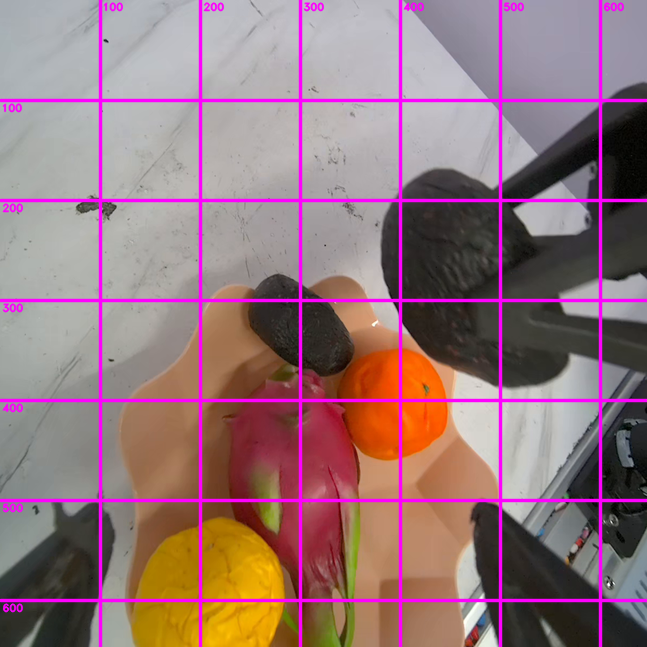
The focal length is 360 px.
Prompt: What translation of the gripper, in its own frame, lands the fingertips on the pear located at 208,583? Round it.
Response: left by 0.04 meters, down by 0.08 meters and forward by 0.03 meters

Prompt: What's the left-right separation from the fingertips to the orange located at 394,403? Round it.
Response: right by 0.07 meters

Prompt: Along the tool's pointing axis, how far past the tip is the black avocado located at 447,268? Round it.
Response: ~0.05 meters

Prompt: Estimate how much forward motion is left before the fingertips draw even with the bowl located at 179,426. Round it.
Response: ~0.13 meters

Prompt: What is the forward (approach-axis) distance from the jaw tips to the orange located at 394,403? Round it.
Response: ~0.12 meters

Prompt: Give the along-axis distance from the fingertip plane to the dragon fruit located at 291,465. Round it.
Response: ~0.09 meters

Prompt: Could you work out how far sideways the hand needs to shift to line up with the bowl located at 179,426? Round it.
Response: left by 0.08 meters

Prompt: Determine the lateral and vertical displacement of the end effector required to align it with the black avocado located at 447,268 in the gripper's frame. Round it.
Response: right by 0.05 meters and up by 0.05 meters

